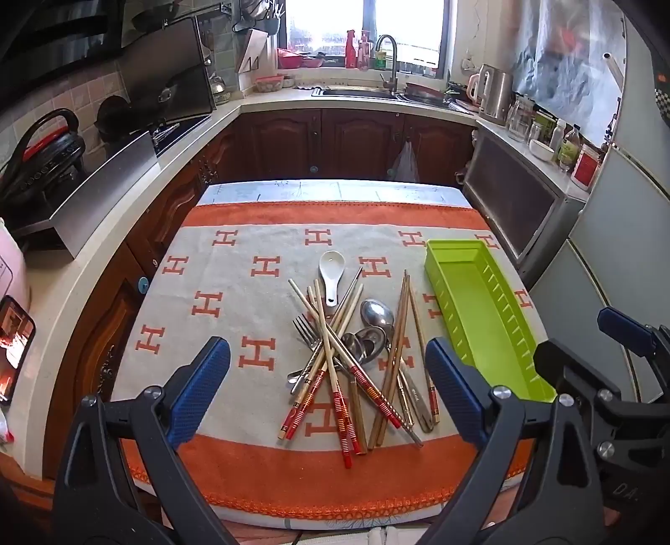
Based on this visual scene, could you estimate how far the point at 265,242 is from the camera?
44.8cm

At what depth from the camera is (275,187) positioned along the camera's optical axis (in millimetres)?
587

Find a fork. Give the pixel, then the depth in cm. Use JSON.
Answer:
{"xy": [306, 331], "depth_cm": 32.8}

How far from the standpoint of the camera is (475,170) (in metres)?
1.008

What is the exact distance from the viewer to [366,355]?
0.289m

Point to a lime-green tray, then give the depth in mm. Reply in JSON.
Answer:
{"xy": [519, 368], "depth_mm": 273}

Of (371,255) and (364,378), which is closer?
(364,378)

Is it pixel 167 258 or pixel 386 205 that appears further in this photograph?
pixel 386 205

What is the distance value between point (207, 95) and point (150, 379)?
1.009m

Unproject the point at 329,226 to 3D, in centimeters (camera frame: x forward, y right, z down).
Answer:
(48.1, 0.2, -7.0)

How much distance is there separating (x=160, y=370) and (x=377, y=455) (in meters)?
0.293

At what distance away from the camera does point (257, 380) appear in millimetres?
281

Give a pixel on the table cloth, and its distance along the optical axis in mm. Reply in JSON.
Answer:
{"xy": [235, 301], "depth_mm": 360}

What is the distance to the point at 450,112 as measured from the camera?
3.036 ft

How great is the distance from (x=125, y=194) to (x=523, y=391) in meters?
0.796

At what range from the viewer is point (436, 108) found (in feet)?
3.090

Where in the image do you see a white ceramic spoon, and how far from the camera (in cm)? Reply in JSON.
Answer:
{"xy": [331, 268], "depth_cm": 40.5}

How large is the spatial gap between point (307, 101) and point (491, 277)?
0.957 m

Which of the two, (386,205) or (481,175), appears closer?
(386,205)

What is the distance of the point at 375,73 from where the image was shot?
121.6cm

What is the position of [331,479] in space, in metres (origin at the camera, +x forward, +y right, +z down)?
(0.200, 0.004, 0.227)
